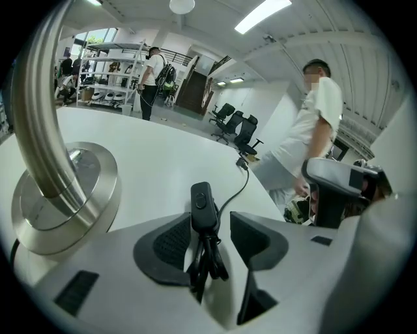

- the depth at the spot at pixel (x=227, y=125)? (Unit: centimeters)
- Maybe 306 cm.
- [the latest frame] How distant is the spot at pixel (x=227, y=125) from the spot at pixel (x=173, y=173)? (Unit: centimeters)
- Around 326 cm, point to point.
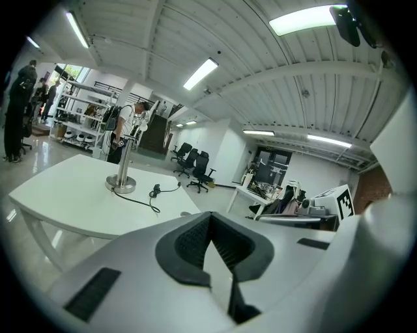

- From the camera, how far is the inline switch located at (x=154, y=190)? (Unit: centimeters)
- About 46 cm from the camera.
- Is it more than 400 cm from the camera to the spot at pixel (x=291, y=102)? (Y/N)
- N
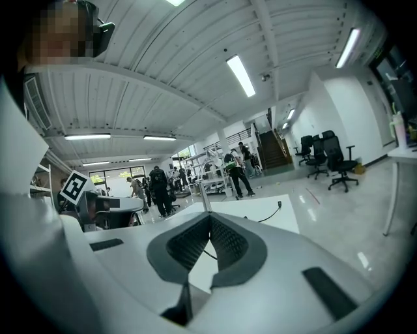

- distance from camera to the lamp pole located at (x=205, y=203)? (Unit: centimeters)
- It's roughly 47 cm from the lens.
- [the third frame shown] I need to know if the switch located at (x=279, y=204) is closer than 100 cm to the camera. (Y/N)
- Y
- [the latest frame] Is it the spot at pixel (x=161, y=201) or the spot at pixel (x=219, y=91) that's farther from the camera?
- Probably the spot at pixel (x=161, y=201).
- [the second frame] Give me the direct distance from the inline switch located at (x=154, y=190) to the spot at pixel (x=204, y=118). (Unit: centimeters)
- It comes to 484 cm.
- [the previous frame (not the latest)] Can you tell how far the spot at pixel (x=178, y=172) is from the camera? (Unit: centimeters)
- About 373 cm from the camera.
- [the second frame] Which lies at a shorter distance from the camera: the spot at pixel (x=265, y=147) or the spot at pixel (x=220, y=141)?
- The spot at pixel (x=220, y=141).
